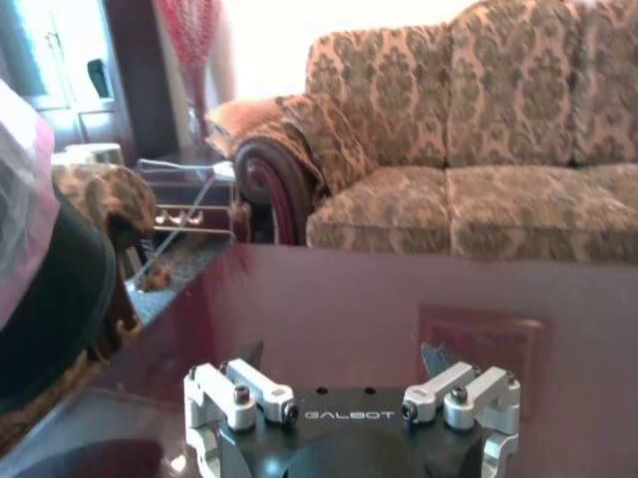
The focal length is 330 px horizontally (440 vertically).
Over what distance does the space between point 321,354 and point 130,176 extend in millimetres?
871

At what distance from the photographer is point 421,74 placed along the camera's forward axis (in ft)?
5.290

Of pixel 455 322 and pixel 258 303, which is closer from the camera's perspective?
pixel 455 322

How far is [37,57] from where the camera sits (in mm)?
2169

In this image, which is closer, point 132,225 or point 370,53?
point 132,225

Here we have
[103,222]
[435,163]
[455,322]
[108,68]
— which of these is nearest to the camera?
[455,322]

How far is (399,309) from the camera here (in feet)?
2.069

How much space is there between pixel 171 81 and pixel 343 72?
4.611 feet

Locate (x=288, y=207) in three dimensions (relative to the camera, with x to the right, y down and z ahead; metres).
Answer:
(-0.138, -0.107, 1.334)

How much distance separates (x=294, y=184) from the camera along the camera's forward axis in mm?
1309

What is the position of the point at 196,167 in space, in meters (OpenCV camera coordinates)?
(-0.660, -0.295, 1.704)

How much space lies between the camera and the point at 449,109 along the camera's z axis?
1604 millimetres

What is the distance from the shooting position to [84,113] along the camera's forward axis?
217.7cm

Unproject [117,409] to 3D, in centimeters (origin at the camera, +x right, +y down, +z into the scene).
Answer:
(-30.8, 18.9, 48.1)

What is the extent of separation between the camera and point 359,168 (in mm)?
1498

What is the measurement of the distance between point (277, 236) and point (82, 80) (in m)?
1.756

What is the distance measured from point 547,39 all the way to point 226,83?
1.872 m

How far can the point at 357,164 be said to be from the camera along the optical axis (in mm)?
1488

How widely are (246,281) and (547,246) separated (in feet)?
3.074

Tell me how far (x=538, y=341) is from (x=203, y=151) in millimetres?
1911

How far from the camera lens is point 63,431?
1.499 feet

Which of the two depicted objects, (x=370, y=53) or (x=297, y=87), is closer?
(x=370, y=53)

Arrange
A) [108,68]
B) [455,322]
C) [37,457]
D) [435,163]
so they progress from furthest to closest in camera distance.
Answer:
[108,68] > [435,163] > [455,322] > [37,457]
